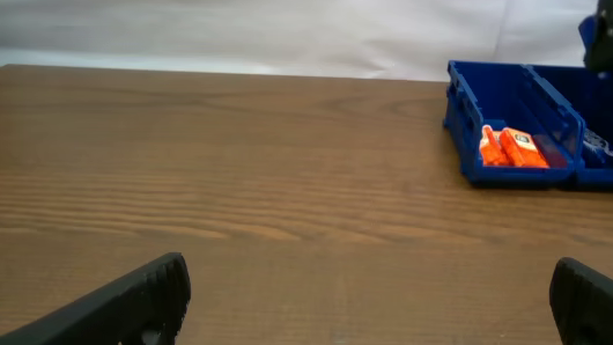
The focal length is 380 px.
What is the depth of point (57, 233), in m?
0.309
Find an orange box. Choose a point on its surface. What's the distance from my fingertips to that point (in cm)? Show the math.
Where the fingertips would meet: pixel (362, 280), depth ≈ 9.6 cm
Orange box: pixel (517, 141), depth ≈ 39.0 cm
Forward = object depth − fingertip depth = 39.0 − 9.6 = 29.4 cm
Right of the fingertips ≈ 16.2 cm
Down from the fingertips ≈ -3.5 cm
Distance = √(forward² + right² + down²) = √(29.4² + 16.2² + (-3.5)²) = 33.7 cm
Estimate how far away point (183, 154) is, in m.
0.412
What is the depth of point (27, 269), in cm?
27.9
